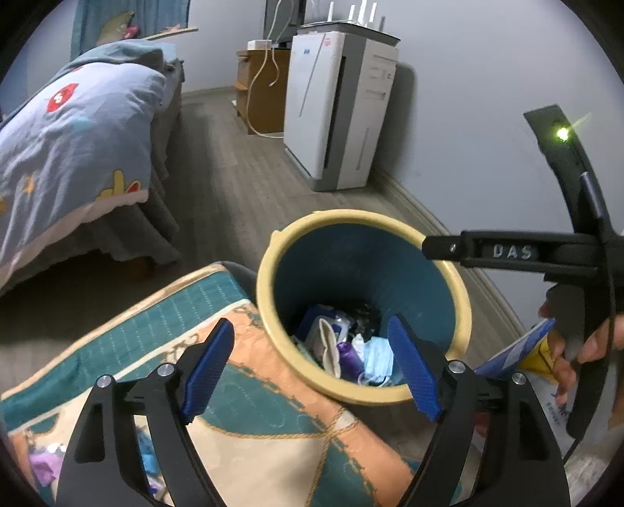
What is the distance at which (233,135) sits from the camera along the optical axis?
1175 mm

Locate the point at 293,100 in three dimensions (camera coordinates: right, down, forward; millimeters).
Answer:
(-70, -613, 787)

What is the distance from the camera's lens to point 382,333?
1.482 ft

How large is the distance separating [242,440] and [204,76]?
3.045m

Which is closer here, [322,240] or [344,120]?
[322,240]

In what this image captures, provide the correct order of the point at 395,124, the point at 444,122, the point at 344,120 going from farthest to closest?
the point at 395,124
the point at 344,120
the point at 444,122

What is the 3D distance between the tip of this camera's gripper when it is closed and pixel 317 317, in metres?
0.304

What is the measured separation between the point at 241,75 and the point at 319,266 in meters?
1.408

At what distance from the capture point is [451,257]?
14.2cm

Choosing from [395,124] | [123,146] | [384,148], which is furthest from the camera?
[384,148]

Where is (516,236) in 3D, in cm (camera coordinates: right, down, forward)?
(10.2, -1.1, 8.7)

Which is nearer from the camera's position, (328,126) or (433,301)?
(433,301)

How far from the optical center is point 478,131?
0.463 m

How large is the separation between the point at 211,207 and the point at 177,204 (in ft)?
0.434

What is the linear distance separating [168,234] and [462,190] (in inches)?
31.19

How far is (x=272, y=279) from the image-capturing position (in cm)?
24.8

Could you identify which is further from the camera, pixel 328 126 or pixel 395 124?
pixel 395 124

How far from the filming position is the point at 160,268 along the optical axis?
0.542 metres

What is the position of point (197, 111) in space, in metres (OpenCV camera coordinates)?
(-0.940, -1.207, 1.552)

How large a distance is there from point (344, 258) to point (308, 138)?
576 millimetres

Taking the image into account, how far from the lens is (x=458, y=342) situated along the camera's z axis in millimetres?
221

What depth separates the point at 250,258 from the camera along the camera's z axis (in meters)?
0.607

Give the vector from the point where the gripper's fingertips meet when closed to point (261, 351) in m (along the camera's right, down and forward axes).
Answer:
(-0.049, 0.057, 0.090)

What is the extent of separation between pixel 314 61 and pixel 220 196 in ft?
1.848

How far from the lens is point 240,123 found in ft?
4.416

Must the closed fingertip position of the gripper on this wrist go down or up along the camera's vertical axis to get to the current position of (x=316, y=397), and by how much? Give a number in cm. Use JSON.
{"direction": "down", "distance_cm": 9.5}

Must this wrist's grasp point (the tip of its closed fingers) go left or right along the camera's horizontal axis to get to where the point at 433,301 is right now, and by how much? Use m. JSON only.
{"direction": "right", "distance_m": 0.178}
